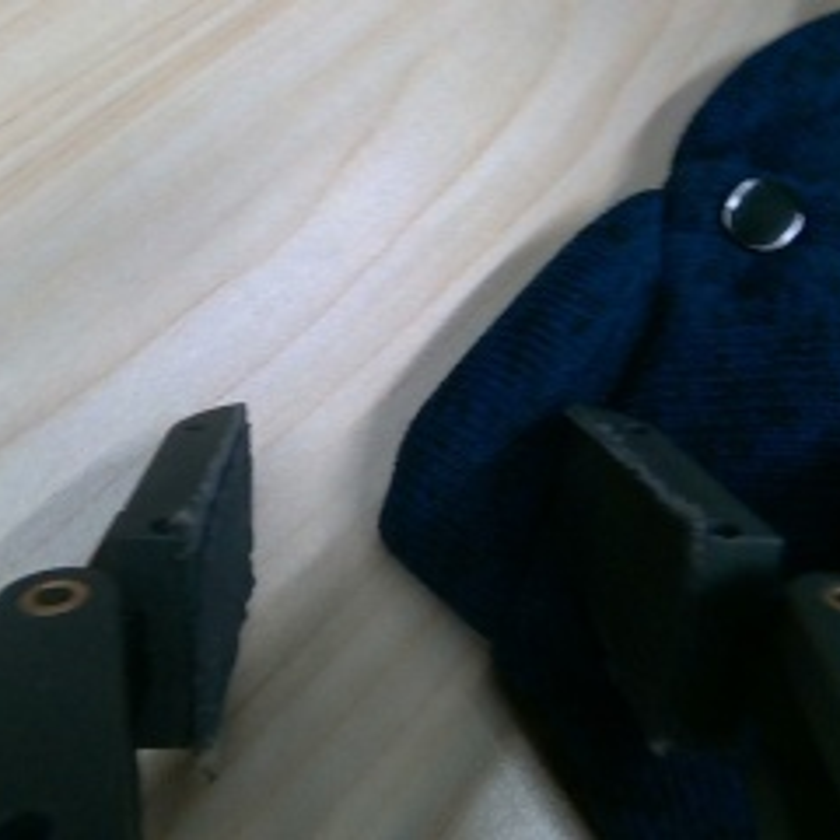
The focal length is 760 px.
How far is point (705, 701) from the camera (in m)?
0.071
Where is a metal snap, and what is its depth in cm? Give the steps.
Position in the image: (764, 211)
Opposite edges: (722, 215), (803, 215)
Apparent size = 803 − 722 = 81 px
Real size ≈ 1.2 cm
Depth = focal length × real size ÷ apparent size = 760 × 1.2 ÷ 81 = 11.3 cm
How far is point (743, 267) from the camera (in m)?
0.102
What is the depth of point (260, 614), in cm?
10.8
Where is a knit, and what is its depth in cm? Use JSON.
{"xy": [824, 351], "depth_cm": 9.3}
